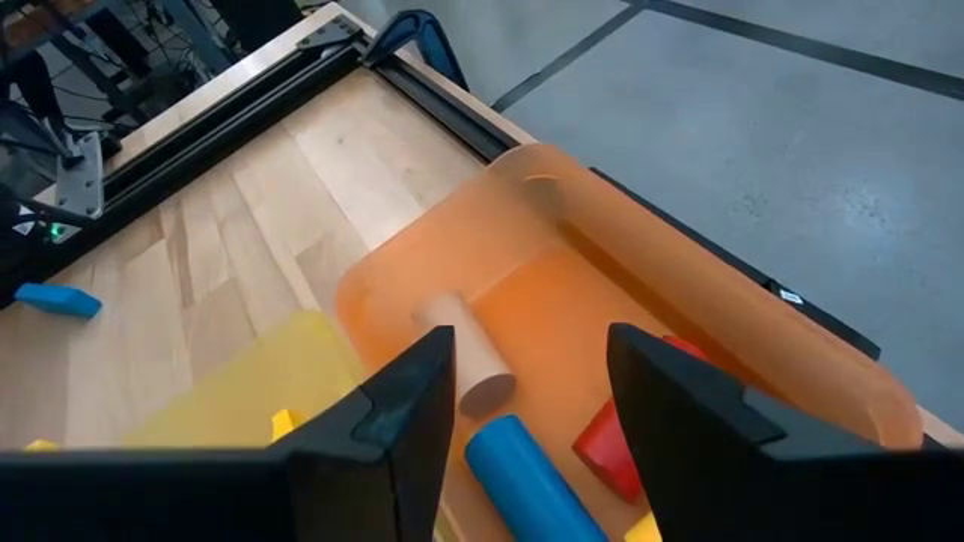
Is the orange plastic tray at (564, 262) positioned less than 110 millimeters from the arm's fingertips? Answer: No.
What's the approach-axis offset to the blue block at (62, 300) from the fingertips in millimeters? Answer: 253 millimeters.
For the next grasp on the blue block at (62, 300), shift left or shift right? Answer: Left.
